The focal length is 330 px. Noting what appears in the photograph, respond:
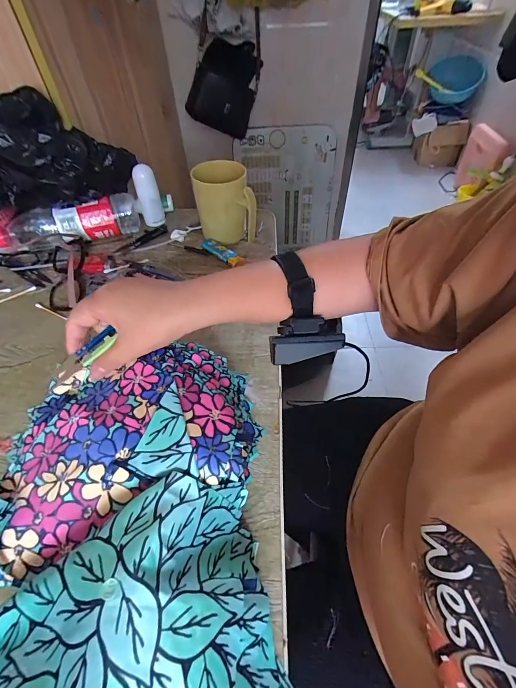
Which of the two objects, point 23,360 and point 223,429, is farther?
point 23,360

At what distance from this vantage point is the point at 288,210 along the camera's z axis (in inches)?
56.05

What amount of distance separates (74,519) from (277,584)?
165mm

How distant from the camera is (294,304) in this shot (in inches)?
11.90

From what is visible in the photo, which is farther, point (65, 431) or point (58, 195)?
point (58, 195)

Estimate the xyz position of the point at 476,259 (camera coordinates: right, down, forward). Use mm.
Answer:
(138, -53, 207)

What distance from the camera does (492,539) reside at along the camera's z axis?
0.570 feet

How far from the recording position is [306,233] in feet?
4.895

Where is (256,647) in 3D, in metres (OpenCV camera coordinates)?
(-0.001, 0.204, 0.220)

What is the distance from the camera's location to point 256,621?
0.729 ft

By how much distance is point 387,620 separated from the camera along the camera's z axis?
0.890 feet

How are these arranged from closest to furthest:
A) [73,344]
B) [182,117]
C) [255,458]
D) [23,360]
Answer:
[73,344]
[255,458]
[23,360]
[182,117]

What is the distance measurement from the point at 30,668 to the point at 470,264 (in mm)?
352

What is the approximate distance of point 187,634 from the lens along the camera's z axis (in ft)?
0.630

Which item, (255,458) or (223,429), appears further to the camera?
(255,458)

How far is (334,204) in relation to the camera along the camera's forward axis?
1435 mm

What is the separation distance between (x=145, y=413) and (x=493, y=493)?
9.31 inches

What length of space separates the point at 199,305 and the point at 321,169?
1.285 metres

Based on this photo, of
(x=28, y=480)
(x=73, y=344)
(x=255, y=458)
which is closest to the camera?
(x=28, y=480)

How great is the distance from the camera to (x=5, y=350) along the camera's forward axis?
0.414 m

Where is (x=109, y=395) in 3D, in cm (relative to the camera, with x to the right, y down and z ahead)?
(-12.7, 4.4, 28.1)

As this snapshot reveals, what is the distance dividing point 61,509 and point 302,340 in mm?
233

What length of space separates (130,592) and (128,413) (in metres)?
0.120
